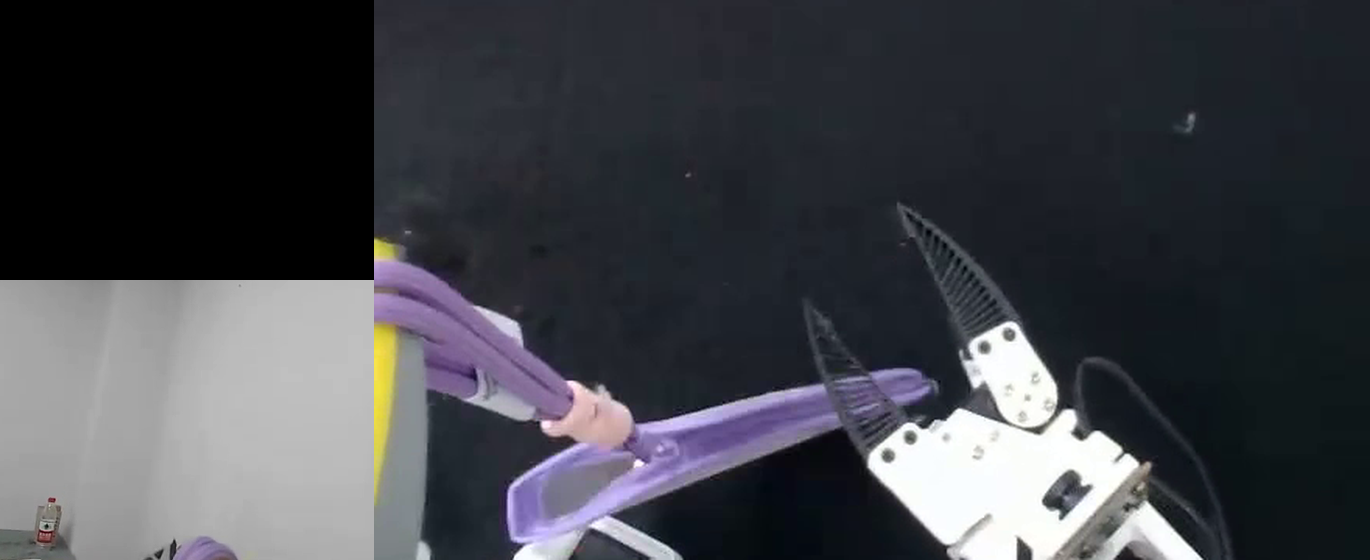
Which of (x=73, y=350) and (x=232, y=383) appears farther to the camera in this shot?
(x=73, y=350)

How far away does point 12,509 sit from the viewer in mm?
2086

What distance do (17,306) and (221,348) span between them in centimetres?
109.0

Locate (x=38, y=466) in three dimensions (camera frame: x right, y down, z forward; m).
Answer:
(-0.723, 0.225, 2.123)

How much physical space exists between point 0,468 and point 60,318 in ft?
2.576

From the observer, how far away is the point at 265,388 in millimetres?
1379

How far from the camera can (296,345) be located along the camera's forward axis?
49.98 inches

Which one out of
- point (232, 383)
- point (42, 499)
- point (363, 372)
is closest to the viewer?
point (363, 372)

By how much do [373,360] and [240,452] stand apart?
577mm

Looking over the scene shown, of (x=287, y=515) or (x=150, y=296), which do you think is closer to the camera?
(x=287, y=515)

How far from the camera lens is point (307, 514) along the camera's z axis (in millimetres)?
1145

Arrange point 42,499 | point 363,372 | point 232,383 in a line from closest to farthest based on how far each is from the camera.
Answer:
point 363,372, point 232,383, point 42,499

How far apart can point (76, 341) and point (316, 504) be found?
1.516 meters

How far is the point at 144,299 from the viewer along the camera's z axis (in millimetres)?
2038

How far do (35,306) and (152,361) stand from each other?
65.0 centimetres

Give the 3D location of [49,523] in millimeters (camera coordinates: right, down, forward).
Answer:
(-624, 467, 1978)

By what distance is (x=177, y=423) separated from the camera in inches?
74.89

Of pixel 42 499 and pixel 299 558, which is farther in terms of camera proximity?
pixel 42 499

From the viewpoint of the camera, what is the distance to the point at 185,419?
1.843 m

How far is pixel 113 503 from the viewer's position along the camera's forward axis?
2.015 m

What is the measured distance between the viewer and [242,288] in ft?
5.175

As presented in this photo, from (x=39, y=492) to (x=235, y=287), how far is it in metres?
1.350

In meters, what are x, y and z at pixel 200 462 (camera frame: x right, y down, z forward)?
(0.054, 0.169, 1.695)
